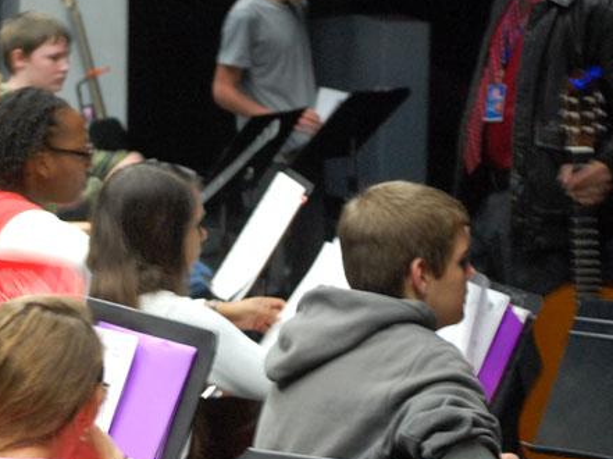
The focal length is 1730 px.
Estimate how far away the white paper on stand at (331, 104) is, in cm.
674.2
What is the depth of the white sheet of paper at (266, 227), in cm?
472.3
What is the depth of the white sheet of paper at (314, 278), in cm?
394.1
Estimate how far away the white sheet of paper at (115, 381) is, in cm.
295.9
